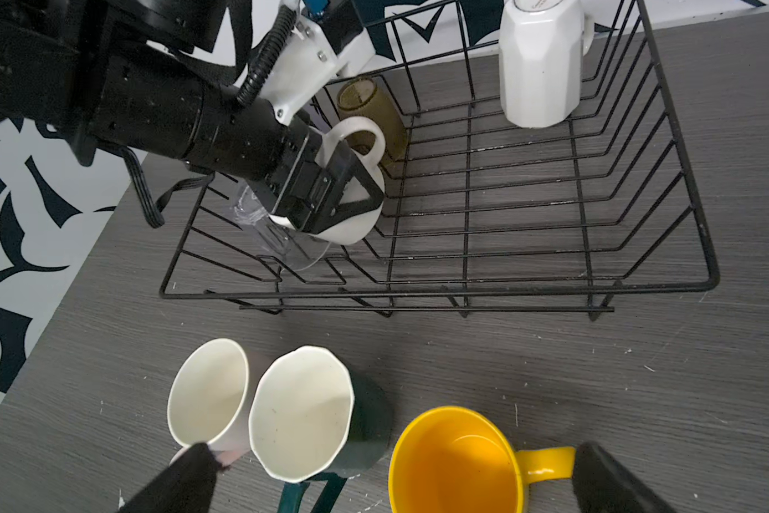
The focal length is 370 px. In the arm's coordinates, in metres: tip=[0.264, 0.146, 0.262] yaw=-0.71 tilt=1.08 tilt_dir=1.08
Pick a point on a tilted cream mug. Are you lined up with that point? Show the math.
Tilted cream mug: pixel (357, 232)
Spot straight below the gripper: (510, 486)
Offset right in the picture ≈ -0.096 m
Offset up in the picture ≈ 0.189 m
Picture right, in the arm's axes = (cos(yaw), sin(yaw)) = (cos(-0.71), sin(-0.71)) = (0.758, -0.652)
Picture up, in the arm's axes = (-sin(yaw), cos(yaw)) = (0.652, 0.758)
Move = offset right * picture right + offset up * picture up = -0.096 * (0.758, -0.652) + 0.189 * (0.652, 0.758) = (0.050, 0.206) m
Goal = tip + move = (0.264, 0.146) + (0.050, 0.206) = (0.314, 0.352) m
Length of the move = sqrt(0.050^2 + 0.206^2) = 0.212 m
Lined up (within 0.02 m)? 0.212 >= 0.02, so no
